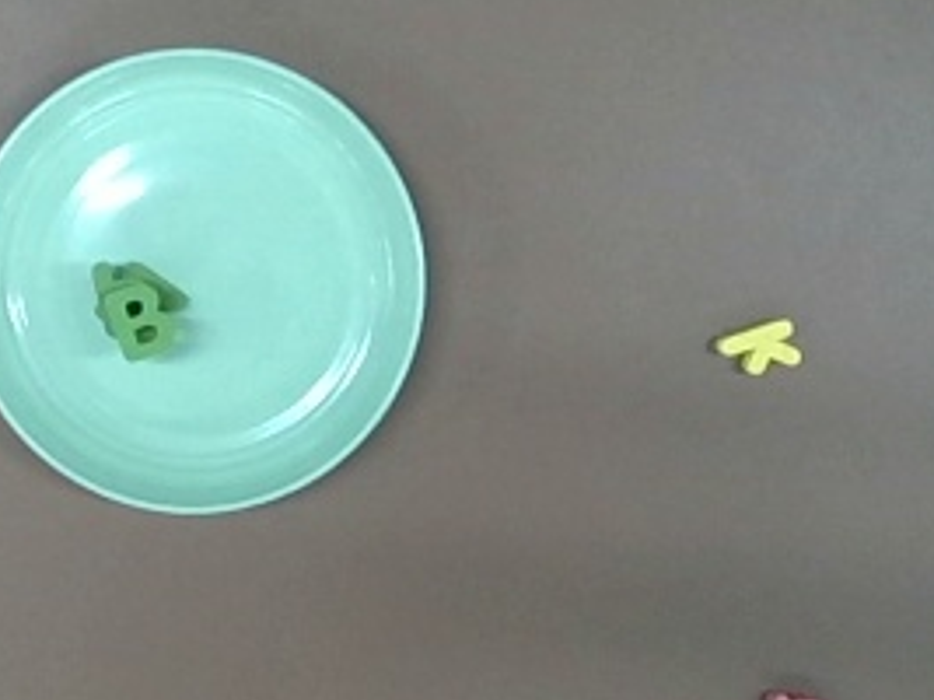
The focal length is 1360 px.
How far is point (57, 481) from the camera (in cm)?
62.0
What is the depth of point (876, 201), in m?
0.61
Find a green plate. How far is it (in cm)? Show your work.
Location: (204, 169)
Edges: (194, 50), (194, 512)
Size in the image = 512 − 50 = 462 px
Real size ≈ 20.0 cm
Distance from the camera = focal length × real size ÷ size in the image = 1360 × 20.0 ÷ 462 = 58.9 cm
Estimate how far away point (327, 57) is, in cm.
60.0
